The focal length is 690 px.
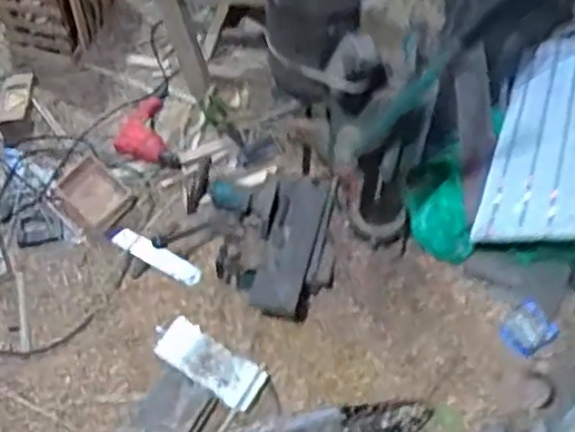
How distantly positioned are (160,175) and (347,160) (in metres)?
0.639

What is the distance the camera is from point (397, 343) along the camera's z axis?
4.128ft

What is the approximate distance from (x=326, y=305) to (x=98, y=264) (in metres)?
0.513

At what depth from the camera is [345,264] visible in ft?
4.162

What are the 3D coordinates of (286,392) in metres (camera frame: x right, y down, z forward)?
(-0.003, 0.324, 1.291)

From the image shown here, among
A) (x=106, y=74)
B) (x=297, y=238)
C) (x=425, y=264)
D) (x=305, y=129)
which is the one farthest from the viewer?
(x=106, y=74)

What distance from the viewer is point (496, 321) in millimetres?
1331

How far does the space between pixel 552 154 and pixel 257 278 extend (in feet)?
1.968

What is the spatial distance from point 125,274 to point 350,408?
0.560 metres

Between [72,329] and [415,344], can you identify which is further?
[72,329]

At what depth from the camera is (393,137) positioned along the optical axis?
100.9cm

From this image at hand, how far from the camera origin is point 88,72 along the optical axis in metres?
1.753

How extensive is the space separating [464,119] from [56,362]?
1.059 m

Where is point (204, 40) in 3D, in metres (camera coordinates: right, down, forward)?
(-0.226, -0.475, 1.855)

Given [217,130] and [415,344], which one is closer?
[415,344]

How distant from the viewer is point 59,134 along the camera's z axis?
160.9 cm

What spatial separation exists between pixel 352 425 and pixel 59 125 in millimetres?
973

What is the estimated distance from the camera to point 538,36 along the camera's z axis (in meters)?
1.661

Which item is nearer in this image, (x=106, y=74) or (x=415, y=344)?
(x=415, y=344)

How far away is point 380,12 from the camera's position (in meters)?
1.960

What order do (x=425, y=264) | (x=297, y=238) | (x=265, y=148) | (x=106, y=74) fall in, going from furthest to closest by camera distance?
(x=106, y=74)
(x=265, y=148)
(x=425, y=264)
(x=297, y=238)

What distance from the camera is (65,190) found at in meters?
1.551

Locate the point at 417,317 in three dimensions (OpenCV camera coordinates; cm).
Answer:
(23.5, 18.5, 129.1)
